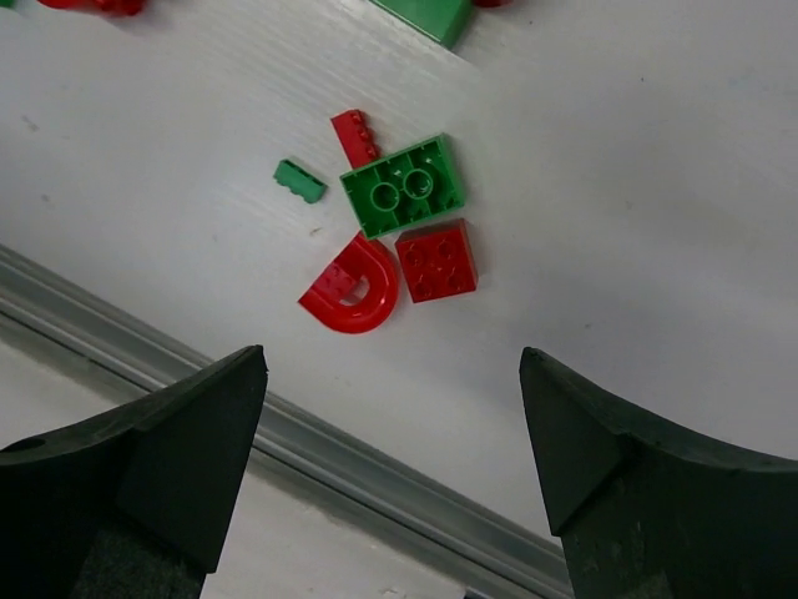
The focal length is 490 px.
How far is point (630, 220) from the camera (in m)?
0.22
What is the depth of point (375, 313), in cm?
24.9
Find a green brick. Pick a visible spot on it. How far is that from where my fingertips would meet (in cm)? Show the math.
Where the fingertips would meet: pixel (390, 359), depth: about 14.9 cm
Green brick: pixel (414, 186), depth: about 21.7 cm
Ahead = object depth - fingertip depth = 21.7 - 14.9 = 6.8 cm
Right of the fingertips: about 0.8 cm
Down from the fingertips: about -6.7 cm
Distance = sqrt(ahead^2 + right^2 + down^2) = sqrt(6.8^2 + 0.8^2 + (-6.7)^2) = 9.6 cm
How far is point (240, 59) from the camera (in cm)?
22.4
